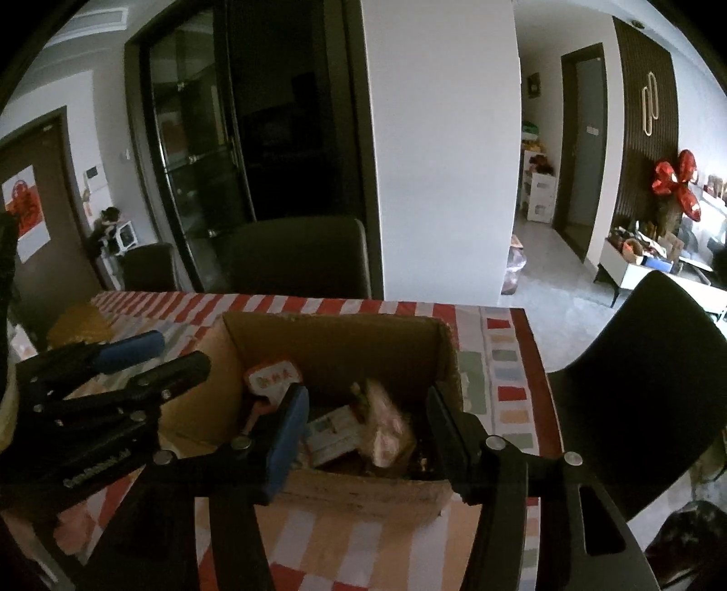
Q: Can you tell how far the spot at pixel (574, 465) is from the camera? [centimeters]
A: About 6.1 cm from the camera.
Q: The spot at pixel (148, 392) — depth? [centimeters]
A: It's roughly 9.3 cm from the lens.
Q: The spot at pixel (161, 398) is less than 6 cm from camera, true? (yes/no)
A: no
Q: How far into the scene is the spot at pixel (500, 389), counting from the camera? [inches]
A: Close to 13.5 in.
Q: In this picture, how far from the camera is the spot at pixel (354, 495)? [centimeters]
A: 15.3 cm, roughly.
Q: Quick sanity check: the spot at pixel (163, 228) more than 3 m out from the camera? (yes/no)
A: no
